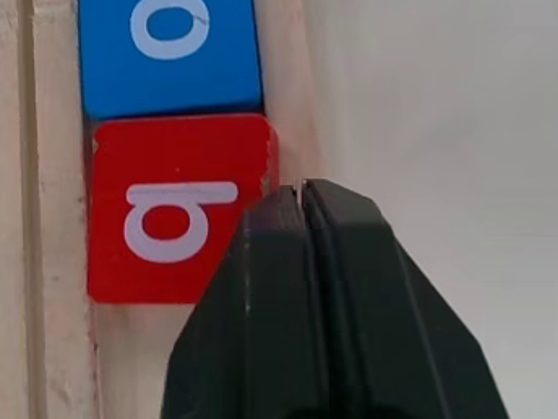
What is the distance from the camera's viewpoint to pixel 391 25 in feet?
0.408

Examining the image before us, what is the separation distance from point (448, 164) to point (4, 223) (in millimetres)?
82

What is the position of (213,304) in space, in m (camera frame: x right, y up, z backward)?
(-0.007, -0.010, -0.069)

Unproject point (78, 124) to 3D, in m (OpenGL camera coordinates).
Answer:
(-0.036, 0.015, -0.114)

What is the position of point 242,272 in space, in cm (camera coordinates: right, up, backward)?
(-0.4, -0.7, -7.0)

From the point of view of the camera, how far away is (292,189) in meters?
0.101

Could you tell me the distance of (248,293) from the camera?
0.218 feet

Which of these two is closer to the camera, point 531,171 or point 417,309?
point 417,309

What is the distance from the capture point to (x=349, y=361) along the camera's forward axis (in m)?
0.062

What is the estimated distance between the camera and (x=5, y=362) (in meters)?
0.110

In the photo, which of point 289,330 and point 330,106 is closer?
point 289,330

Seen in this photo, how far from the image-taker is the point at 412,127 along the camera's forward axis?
4.78 inches

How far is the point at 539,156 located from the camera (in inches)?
4.70

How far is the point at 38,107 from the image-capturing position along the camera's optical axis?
115 mm

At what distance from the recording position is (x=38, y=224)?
11.4 cm

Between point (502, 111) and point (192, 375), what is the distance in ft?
0.275

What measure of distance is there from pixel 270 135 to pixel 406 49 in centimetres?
3.8

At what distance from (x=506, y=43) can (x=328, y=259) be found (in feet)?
0.241

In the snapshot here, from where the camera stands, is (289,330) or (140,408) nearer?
(289,330)
